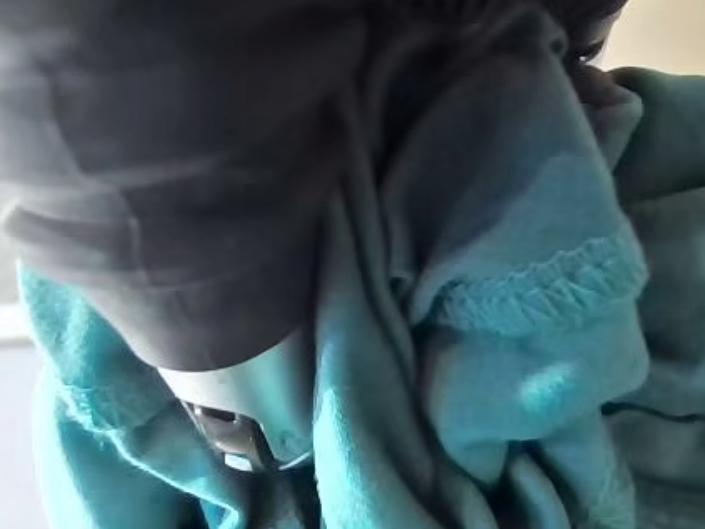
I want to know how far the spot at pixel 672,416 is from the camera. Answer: 3.4 inches
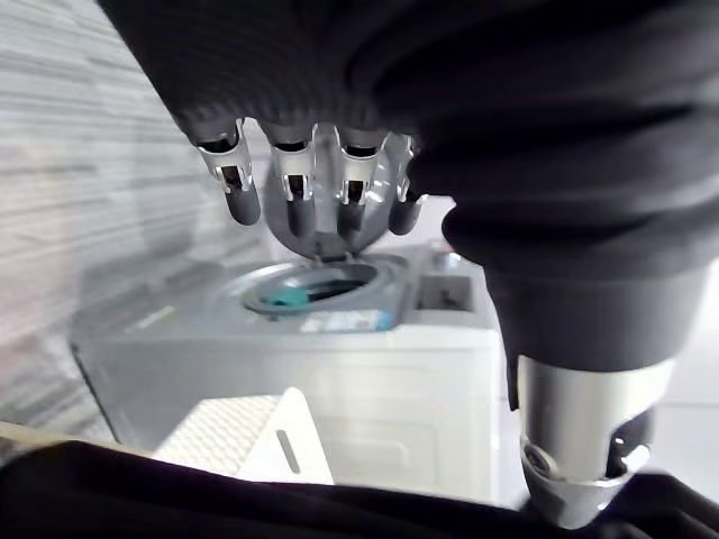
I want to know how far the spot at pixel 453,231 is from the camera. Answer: 2.9 inches
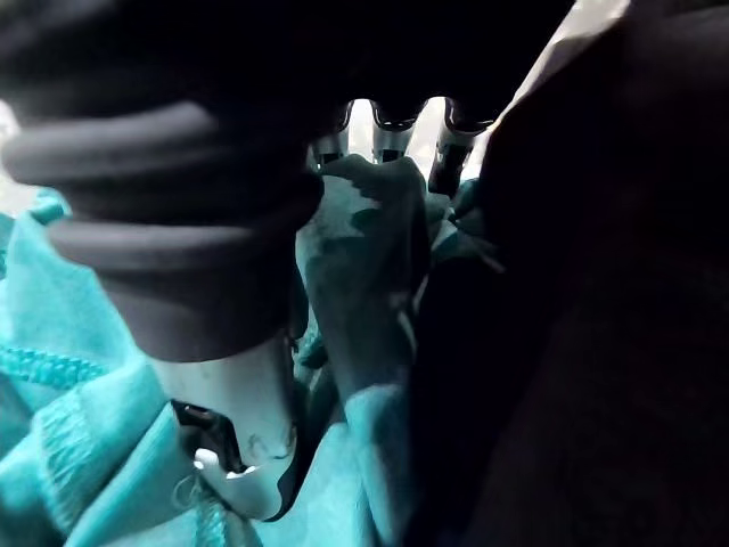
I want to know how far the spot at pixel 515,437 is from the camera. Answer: 3.1 inches
